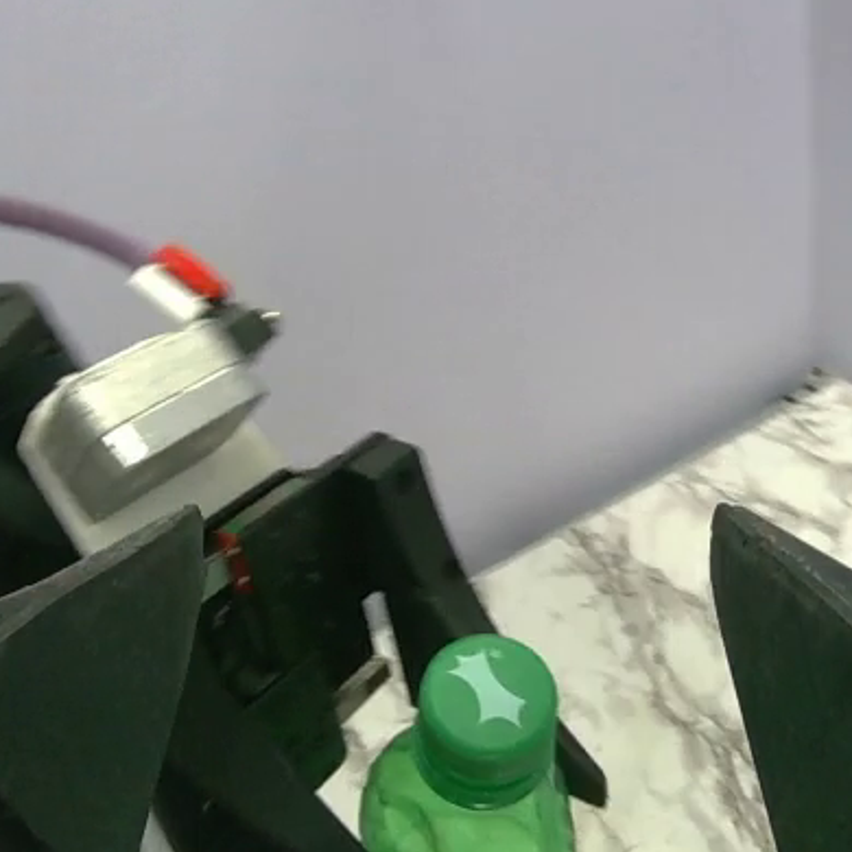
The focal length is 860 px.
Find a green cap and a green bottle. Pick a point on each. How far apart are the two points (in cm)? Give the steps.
Green cap: pixel (488, 700), depth ~ 18.2 cm
Green bottle: pixel (464, 809), depth ~ 19.8 cm
Gap in the image plane ~ 3.1 cm
Depth gap = 19.8 - 18.2 = 1.6 cm
Straight-line distance = sqrt(gap in the image plane**2 + depth gap**2) = sqrt(3.1**2 + 1.6**2) = 3.5 cm
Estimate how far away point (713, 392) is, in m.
0.942
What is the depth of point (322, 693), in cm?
26.2
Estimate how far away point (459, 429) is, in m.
0.798
